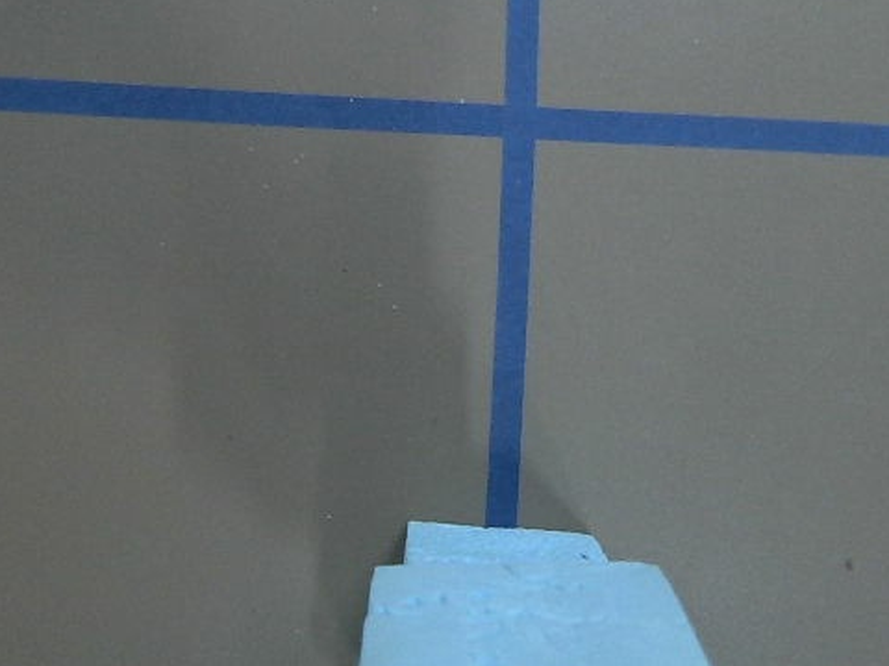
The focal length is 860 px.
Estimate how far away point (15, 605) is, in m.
0.261
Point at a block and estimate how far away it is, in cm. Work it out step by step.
Location: (432, 541)
Endpoints: (406, 542), (597, 542)
Span in the image = 597 - 406 = 191 px
Physical span ~ 5.9 cm
Depth = focal length * physical span / span in the image = 860 * 5.9 / 191 = 26.6 cm
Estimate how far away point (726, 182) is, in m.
0.270
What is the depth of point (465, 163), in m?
0.265
